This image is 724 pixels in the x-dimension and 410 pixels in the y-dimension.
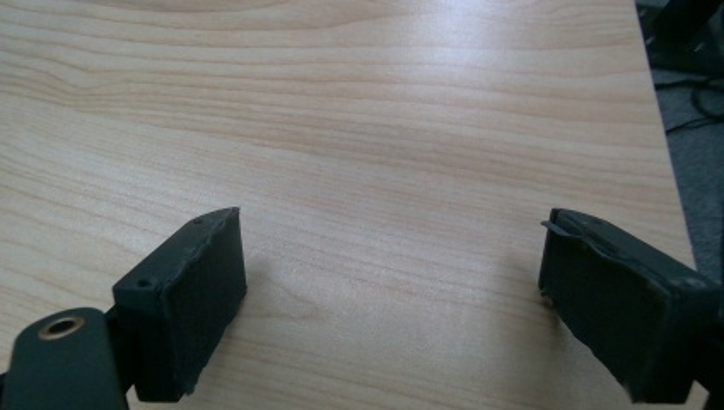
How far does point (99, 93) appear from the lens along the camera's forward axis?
0.16m

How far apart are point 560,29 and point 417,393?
167 mm

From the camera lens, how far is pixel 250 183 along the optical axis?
136 mm

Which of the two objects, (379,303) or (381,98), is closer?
(379,303)

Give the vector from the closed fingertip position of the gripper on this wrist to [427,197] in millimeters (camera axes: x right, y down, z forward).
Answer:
(14, -9, 17)

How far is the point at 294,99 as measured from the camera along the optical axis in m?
0.15

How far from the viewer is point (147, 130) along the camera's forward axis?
5.87 inches

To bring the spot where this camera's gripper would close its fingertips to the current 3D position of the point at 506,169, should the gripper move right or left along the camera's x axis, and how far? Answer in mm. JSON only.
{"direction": "right", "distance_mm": 44}

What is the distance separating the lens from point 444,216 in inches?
4.96

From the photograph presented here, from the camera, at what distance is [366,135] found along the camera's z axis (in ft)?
0.47

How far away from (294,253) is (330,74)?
80 millimetres

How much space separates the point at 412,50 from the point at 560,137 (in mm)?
72

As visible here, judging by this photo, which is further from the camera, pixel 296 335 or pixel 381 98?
pixel 381 98

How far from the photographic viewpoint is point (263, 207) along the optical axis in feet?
0.43

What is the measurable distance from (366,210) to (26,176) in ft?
0.43

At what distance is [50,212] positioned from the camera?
133 millimetres

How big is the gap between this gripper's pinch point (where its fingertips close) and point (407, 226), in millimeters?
14

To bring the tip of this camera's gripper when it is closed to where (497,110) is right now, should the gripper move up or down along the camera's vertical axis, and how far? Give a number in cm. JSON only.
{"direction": "up", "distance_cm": 4.4}

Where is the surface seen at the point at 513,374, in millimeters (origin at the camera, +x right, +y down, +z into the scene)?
(43, 48, 105)

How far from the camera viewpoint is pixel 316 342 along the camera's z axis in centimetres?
11.1

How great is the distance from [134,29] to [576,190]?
0.20 metres

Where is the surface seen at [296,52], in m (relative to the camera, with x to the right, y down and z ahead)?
(-0.029, -0.068, 0.165)

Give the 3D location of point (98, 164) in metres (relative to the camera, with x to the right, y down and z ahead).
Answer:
(-0.102, -0.015, 0.142)

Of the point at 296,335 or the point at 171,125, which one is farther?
the point at 171,125

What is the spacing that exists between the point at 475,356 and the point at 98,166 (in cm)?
15.0
